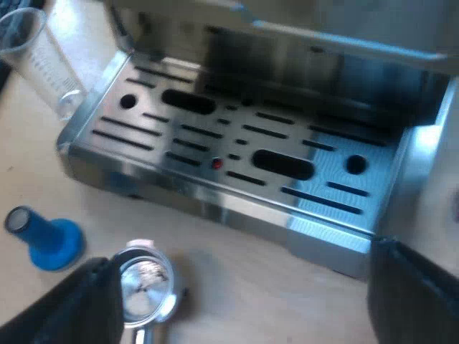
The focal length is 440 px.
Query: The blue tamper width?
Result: 4.6 cm
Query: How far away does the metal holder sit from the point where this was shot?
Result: 34.7 cm
